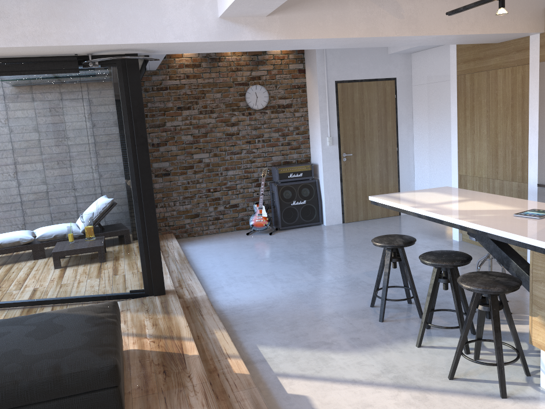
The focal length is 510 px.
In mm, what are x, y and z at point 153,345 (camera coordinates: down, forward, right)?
(955, 3490, -807)

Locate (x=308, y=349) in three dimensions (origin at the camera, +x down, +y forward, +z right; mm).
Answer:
(1044, 3693, 257)

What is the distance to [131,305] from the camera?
4.32m

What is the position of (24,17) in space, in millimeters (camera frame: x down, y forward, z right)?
(-1256, 3475, -1661)

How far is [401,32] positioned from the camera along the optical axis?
14.0ft

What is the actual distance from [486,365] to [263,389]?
134 cm

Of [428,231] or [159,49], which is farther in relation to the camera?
[428,231]

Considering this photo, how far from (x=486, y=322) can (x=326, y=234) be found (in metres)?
3.47

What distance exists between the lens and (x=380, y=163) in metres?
7.86

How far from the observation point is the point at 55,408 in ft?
7.96

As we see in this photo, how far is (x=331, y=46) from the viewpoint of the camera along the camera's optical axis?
182 inches

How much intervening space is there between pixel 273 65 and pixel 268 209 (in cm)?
217

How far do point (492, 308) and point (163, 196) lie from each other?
539 centimetres

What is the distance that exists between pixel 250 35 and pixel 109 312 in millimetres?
2255

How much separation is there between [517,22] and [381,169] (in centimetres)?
351

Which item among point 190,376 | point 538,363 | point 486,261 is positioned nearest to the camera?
point 190,376

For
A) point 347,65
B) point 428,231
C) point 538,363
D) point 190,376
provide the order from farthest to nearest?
point 347,65 → point 428,231 → point 538,363 → point 190,376

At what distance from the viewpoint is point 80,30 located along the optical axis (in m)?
3.58

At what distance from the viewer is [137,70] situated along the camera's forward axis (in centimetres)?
420

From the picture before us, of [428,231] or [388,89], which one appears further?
[388,89]

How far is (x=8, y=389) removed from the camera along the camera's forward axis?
7.74 ft

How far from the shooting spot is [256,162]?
7780mm

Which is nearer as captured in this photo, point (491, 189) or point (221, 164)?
point (491, 189)
